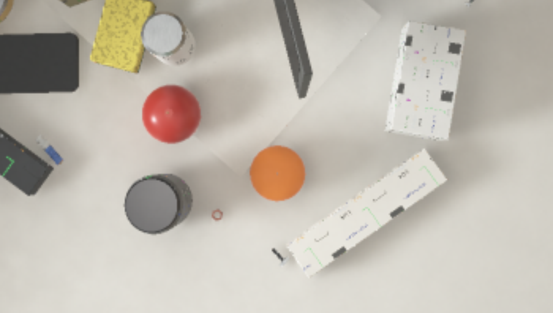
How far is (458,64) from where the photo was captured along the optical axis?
4.168 feet

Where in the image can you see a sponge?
[122, 32]

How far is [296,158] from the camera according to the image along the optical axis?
130.2 centimetres

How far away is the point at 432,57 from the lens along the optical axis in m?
1.271

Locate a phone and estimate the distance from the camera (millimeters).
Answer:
[18,64], 1349 millimeters

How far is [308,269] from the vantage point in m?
1.315

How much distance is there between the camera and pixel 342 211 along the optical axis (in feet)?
4.315

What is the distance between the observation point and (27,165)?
1.319 m

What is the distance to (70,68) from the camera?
1.349m

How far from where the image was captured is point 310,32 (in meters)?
1.352
